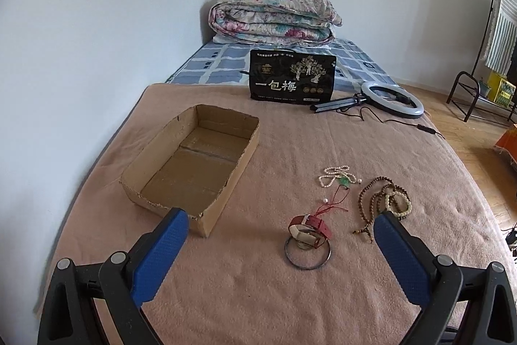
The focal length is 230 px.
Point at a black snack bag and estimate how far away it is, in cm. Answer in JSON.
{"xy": [281, 75], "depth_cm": 59.5}
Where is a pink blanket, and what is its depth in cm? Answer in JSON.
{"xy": [230, 308], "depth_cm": 23.6}
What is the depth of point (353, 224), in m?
0.350
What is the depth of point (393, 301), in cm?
24.4
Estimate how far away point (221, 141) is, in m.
0.479
